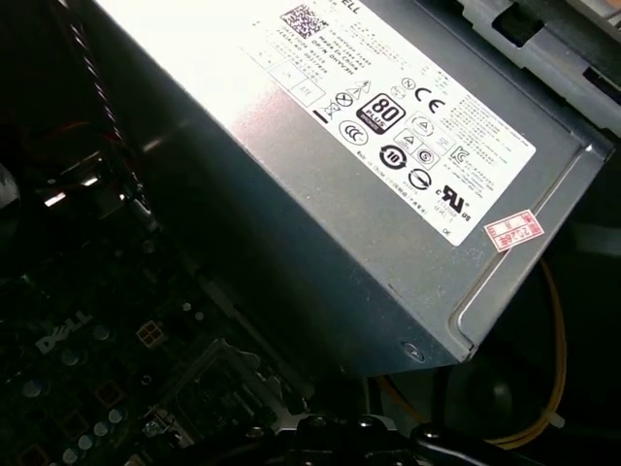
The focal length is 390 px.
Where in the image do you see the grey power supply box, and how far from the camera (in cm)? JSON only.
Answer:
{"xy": [388, 194], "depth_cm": 8.8}

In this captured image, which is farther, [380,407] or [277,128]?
[380,407]

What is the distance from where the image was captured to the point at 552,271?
0.169 metres

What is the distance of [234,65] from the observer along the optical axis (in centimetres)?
9.4

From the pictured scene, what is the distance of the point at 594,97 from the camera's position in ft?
0.338

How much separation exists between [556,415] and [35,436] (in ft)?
0.734

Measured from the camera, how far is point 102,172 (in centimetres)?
19.2

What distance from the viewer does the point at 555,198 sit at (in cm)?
9.8

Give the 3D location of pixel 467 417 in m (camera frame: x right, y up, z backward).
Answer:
(0.093, -0.105, -0.224)

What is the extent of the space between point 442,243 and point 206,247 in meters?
0.127

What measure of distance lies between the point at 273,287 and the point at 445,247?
0.074m

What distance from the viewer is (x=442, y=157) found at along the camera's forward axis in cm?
9.5

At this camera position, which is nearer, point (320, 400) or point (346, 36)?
point (346, 36)

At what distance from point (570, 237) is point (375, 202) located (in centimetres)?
11.3

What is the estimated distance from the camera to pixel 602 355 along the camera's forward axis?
178 mm

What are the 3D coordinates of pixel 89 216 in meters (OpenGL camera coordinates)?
(-0.107, 0.011, -0.186)

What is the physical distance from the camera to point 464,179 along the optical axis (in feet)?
0.309

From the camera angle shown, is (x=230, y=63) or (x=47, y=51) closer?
(x=230, y=63)
